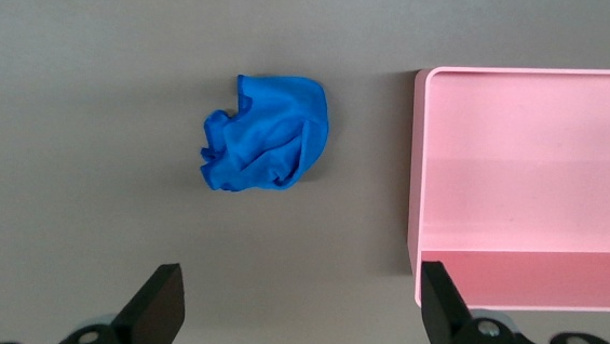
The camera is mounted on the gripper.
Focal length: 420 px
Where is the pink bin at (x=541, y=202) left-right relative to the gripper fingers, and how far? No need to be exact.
Right by 27 centimeters.
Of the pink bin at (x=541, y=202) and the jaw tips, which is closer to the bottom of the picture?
The jaw tips.
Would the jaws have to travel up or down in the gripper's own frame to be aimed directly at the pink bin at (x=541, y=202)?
Down.
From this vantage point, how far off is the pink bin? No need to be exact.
Approximately 50 centimeters.
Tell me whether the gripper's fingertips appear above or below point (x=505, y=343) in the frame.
Above.
